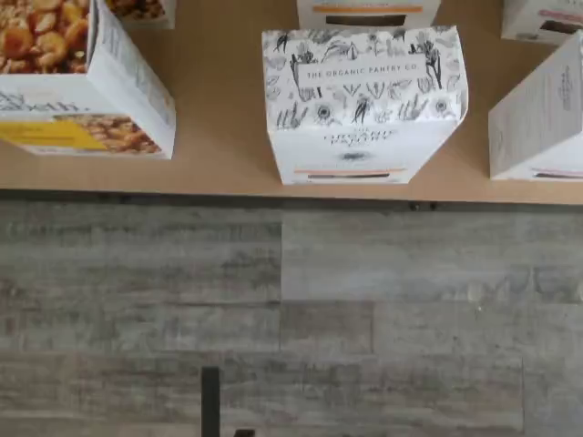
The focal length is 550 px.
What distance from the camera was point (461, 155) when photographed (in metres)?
0.516

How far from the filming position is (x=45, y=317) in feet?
1.910

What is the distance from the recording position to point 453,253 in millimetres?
578

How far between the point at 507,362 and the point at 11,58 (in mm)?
507

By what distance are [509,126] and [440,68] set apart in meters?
0.158

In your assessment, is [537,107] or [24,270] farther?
[24,270]

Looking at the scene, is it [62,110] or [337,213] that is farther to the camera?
[337,213]

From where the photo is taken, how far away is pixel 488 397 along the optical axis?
55.8 centimetres

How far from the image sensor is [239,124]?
523 millimetres

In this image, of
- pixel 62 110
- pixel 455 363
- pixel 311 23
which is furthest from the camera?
pixel 455 363

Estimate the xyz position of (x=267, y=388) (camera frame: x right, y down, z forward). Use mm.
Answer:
(-33, 164, 567)

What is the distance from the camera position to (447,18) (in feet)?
1.756

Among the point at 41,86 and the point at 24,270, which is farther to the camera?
the point at 24,270

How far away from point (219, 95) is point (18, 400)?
1.236 feet

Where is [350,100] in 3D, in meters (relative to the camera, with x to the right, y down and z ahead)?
(0.031, -0.078, 0.335)

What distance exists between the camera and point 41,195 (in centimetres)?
59.0

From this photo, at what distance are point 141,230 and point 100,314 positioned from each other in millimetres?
97

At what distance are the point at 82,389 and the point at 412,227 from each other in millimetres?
383

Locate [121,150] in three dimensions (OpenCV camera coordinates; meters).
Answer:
(-0.155, -0.068, 0.482)

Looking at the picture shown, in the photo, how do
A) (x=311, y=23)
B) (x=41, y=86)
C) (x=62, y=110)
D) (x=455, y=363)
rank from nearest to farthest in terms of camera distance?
(x=41, y=86) → (x=62, y=110) → (x=311, y=23) → (x=455, y=363)

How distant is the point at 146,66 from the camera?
43.3 centimetres

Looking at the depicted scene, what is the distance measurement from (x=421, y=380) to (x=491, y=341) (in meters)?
0.082

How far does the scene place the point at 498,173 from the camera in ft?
1.601
